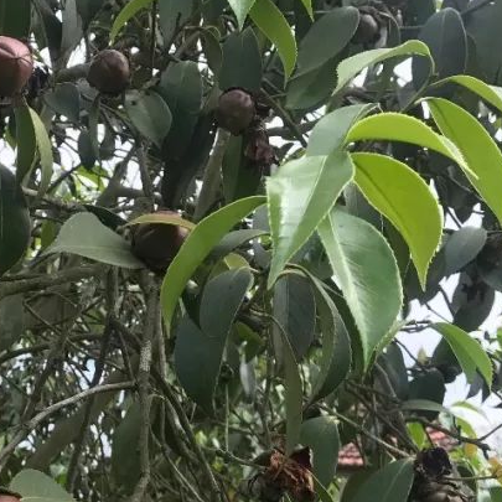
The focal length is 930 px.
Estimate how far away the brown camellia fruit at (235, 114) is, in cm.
91.6
